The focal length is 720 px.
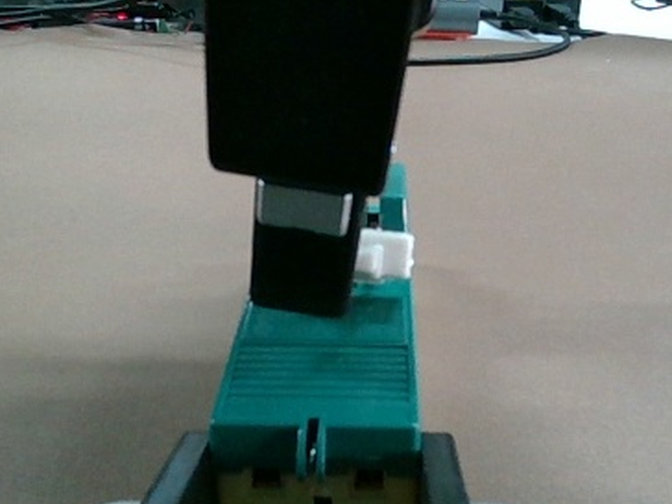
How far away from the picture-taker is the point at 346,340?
166 millimetres

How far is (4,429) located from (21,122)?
0.893 feet

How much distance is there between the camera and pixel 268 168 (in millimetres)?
131

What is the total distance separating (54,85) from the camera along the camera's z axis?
48.2cm

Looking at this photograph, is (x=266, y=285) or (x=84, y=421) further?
(x=84, y=421)

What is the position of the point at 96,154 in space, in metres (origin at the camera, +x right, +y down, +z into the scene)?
(-0.120, -0.050, 0.367)

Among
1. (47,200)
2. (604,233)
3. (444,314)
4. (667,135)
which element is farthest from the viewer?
(667,135)

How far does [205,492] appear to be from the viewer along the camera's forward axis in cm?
15.2

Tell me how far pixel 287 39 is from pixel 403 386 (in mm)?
76

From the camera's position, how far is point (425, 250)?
0.270 metres

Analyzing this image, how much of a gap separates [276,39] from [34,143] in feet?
1.006

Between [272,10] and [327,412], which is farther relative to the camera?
[327,412]

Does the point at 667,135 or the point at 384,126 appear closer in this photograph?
the point at 384,126

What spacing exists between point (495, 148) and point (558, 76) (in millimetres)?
167

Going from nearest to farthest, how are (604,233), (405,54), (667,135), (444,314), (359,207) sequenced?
1. (405,54)
2. (359,207)
3. (444,314)
4. (604,233)
5. (667,135)

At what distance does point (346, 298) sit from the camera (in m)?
0.153

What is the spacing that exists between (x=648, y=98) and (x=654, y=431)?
333 mm

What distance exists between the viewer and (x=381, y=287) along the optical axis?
0.186 m

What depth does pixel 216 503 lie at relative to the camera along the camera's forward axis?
0.508 ft

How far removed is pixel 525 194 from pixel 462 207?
0.109ft

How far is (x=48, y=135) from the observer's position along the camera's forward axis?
393 millimetres

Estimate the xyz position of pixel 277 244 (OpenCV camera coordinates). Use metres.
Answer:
(-0.011, -0.002, 0.145)

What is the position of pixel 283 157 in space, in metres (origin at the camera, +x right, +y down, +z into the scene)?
(-0.009, -0.017, 0.129)
